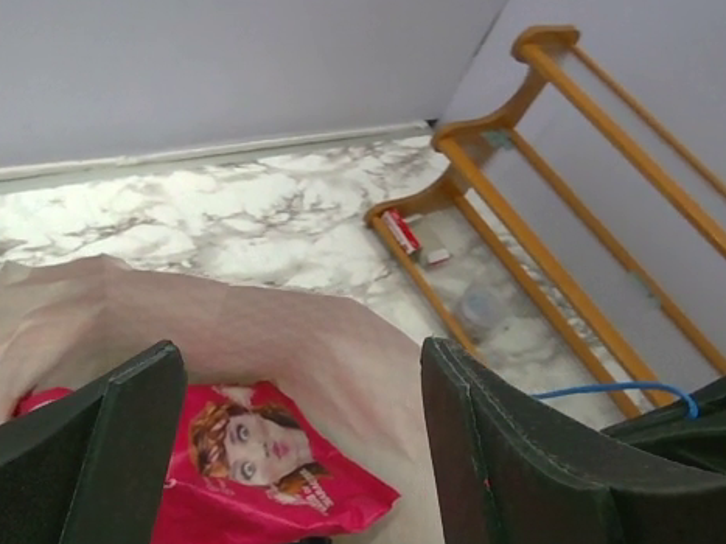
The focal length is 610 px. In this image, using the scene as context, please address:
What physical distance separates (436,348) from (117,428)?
0.07 m

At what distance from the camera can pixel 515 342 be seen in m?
0.81

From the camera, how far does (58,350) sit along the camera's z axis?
0.41m

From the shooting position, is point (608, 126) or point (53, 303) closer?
point (53, 303)

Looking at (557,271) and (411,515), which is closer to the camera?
(411,515)

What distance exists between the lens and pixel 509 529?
81mm

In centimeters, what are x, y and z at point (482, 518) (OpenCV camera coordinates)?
(1.8, 3.8, 9.4)

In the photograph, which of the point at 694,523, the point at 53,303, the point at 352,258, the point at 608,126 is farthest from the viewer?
the point at 352,258

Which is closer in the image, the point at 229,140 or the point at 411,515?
the point at 411,515

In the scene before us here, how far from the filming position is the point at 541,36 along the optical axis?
0.68m

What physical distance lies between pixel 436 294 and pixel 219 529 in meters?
0.45

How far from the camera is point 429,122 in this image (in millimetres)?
1081

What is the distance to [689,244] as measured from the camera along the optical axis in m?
0.76

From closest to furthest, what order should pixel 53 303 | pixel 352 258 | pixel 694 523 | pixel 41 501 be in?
pixel 694 523
pixel 41 501
pixel 53 303
pixel 352 258

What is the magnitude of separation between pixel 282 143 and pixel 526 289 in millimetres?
406

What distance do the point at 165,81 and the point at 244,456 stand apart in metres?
0.47

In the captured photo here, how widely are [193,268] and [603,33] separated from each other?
2.030ft

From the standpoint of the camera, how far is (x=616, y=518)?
0.170 feet

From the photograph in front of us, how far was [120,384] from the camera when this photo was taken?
0.10 metres

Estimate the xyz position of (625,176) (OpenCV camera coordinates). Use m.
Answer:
(0.339, -0.123, 0.805)

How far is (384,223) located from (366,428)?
1.293 ft

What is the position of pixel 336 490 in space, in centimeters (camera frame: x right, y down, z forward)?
(-1.9, 15.9, 44.0)

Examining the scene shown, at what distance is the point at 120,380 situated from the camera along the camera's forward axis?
0.11 metres
